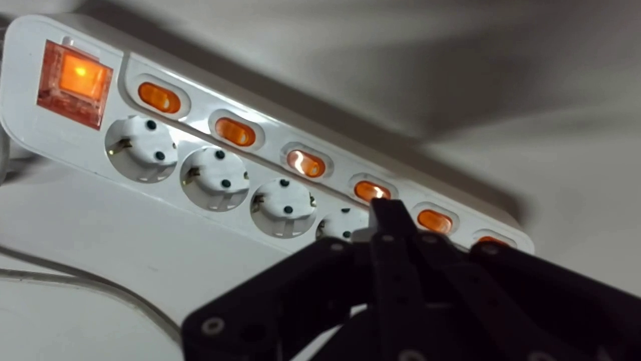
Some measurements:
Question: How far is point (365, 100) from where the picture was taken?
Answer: I'd estimate 22.5 cm.

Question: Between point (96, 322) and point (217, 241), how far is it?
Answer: Around 13.5 cm.

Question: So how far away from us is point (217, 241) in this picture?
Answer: Point (217, 241) sits about 27.0 cm away.

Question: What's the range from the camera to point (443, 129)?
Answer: Maybe 23.2 cm.

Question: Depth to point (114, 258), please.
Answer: 27.7 cm from the camera.

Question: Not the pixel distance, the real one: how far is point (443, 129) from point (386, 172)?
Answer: Straight line: 5.5 cm.

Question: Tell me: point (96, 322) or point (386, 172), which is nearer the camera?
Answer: It looks like point (386, 172) is nearer.

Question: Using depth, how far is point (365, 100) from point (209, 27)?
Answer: roughly 9.9 cm

